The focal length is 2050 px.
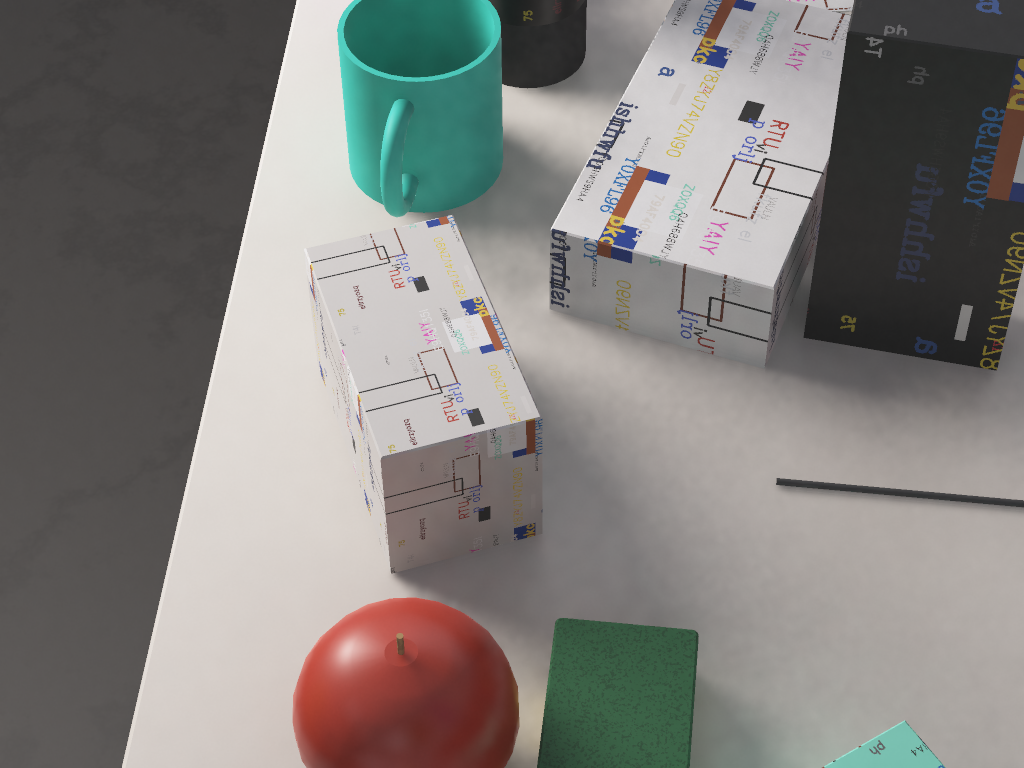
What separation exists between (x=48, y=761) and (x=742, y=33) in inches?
33.73

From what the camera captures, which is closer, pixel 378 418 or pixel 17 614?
pixel 378 418

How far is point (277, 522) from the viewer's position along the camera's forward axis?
0.864 m

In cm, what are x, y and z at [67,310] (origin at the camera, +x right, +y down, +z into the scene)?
(-40.5, -6.7, 186.5)

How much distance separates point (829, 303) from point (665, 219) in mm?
82

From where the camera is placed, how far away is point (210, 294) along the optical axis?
73.87 inches

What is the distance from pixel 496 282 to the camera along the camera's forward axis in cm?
95.7

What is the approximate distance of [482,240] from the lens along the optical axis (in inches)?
38.42

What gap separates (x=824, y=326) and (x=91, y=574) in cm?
90.7

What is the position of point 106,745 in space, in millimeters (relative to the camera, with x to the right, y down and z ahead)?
(-309, 276, 1560)

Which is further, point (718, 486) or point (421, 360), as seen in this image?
point (718, 486)

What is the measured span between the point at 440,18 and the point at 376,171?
82mm

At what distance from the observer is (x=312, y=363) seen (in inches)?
36.39

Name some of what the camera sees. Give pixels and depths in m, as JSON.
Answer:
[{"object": "box", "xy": [707, 180], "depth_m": 0.925}]

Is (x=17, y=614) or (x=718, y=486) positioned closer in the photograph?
(x=718, y=486)

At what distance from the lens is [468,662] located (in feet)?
2.400

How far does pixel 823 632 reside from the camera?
2.706 feet

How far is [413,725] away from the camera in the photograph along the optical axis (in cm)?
71.6
